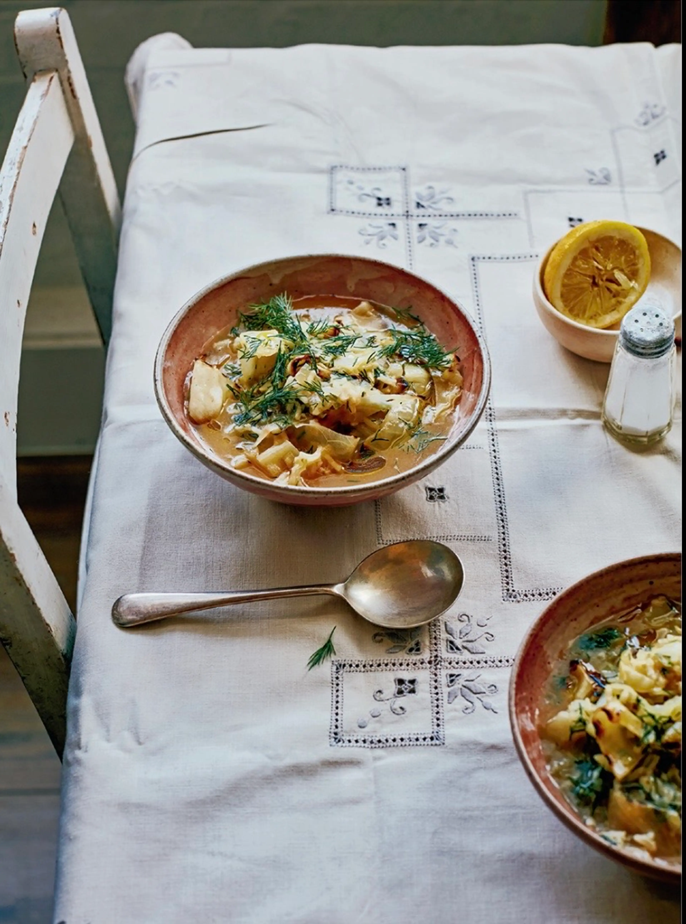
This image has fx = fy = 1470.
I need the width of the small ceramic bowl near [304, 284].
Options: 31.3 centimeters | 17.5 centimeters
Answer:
17.5 centimeters
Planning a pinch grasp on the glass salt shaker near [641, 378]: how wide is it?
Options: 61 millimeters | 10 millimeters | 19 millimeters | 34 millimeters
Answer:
34 millimeters
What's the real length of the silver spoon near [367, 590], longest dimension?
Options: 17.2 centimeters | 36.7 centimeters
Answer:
17.2 centimeters
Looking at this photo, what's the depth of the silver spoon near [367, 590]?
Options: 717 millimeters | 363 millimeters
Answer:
717 millimeters
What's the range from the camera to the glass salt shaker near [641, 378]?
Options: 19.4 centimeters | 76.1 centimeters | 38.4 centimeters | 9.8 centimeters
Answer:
76.1 centimeters
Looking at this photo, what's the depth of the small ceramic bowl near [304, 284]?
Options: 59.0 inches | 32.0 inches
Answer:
32.0 inches
